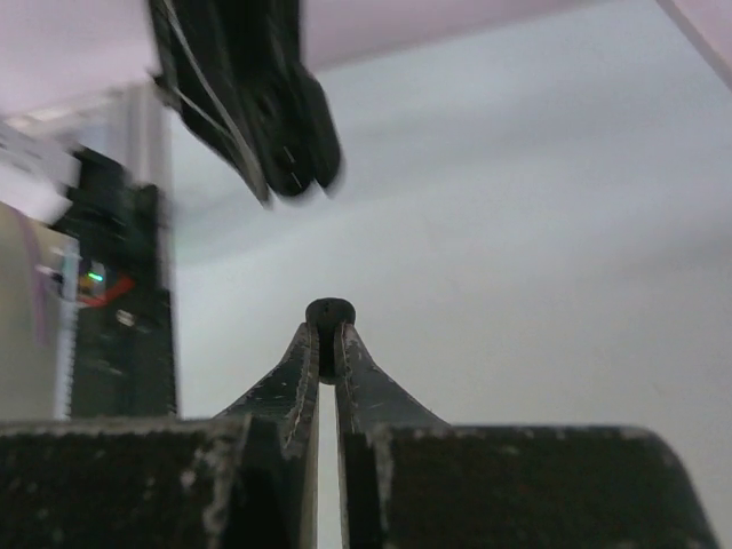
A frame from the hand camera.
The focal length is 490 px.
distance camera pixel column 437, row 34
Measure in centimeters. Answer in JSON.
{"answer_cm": 72.4}
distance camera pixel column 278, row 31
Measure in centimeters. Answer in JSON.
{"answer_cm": 24.6}
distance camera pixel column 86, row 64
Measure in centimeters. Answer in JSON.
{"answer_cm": 67.7}
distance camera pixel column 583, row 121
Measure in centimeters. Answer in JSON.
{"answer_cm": 62.7}
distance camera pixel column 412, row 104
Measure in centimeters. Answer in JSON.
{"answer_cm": 66.4}
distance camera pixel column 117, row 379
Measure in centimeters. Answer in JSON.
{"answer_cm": 51.2}
